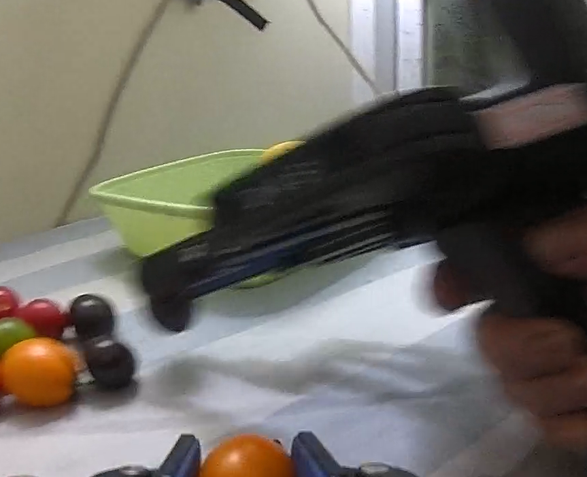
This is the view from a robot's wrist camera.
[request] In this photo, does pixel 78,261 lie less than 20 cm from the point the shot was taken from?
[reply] No.
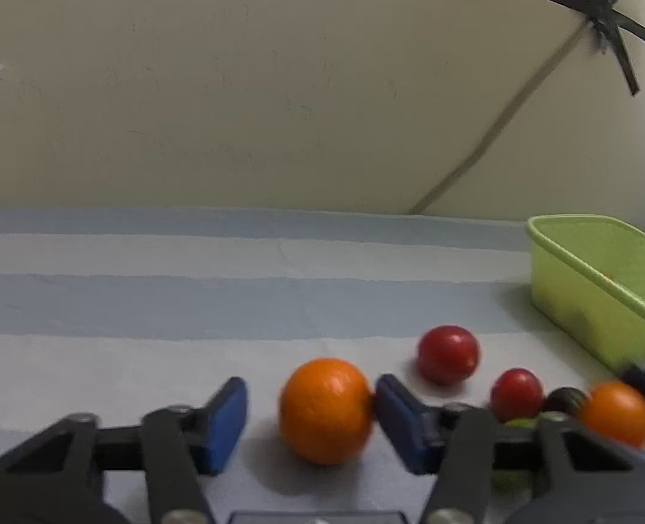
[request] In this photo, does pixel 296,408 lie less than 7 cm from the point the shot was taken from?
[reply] No.
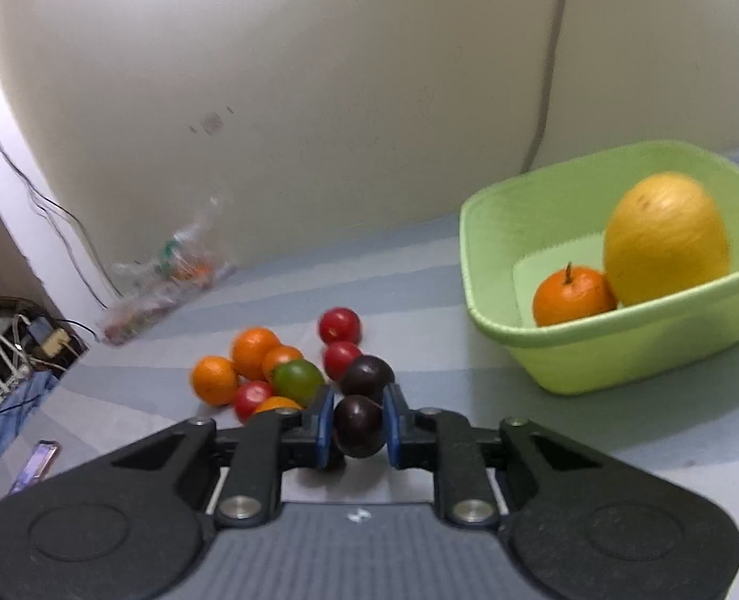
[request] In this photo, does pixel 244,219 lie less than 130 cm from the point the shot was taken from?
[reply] Yes.
